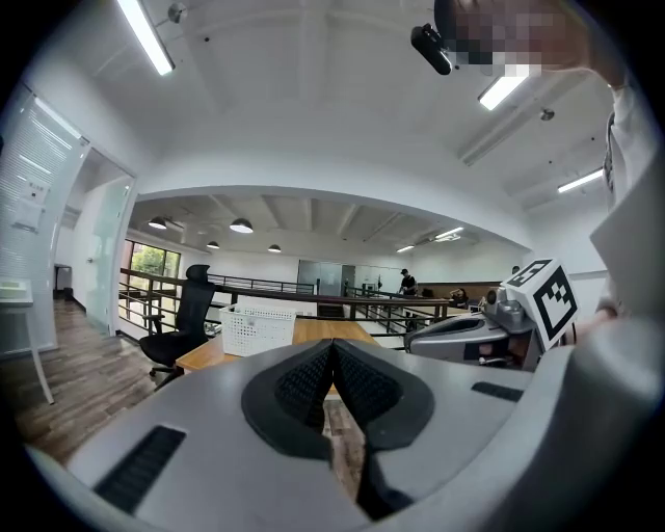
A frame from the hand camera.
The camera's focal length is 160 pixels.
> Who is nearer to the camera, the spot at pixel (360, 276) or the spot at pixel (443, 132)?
The spot at pixel (443, 132)
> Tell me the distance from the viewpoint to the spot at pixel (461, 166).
6.8 feet
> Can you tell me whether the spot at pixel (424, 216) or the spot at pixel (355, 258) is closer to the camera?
The spot at pixel (424, 216)
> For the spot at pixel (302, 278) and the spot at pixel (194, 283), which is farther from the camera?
The spot at pixel (302, 278)
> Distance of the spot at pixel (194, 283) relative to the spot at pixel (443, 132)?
12.8 feet
